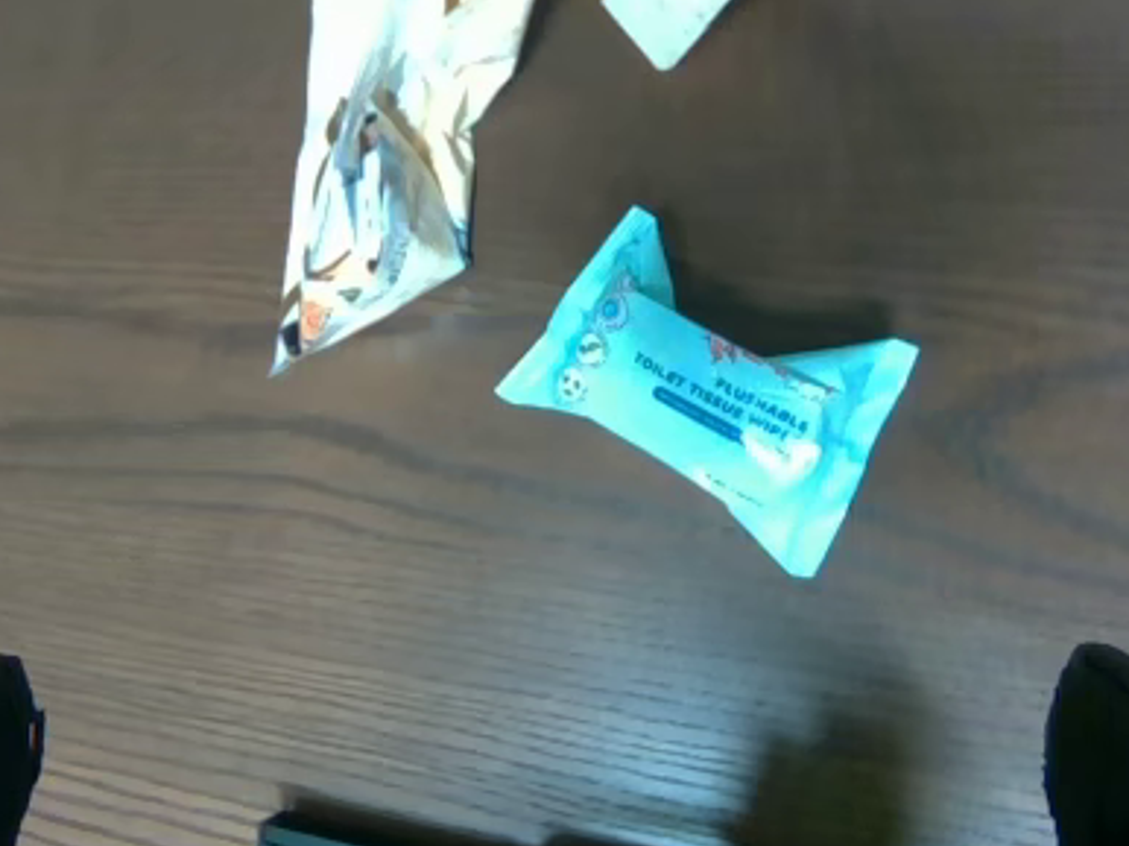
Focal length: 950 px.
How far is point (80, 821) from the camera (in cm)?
40.8
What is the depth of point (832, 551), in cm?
33.5
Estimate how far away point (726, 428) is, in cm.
31.3
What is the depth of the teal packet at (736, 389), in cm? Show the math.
True size ≈ 11.6 cm
Endpoints: (570, 288), (863, 466)
Size in pixels = √((863 - 570)² + (466 - 288)²) = 343 px
Distance from the camera = focal length × true size / size in pixels = 950 × 11.6 / 343 = 32.1 cm
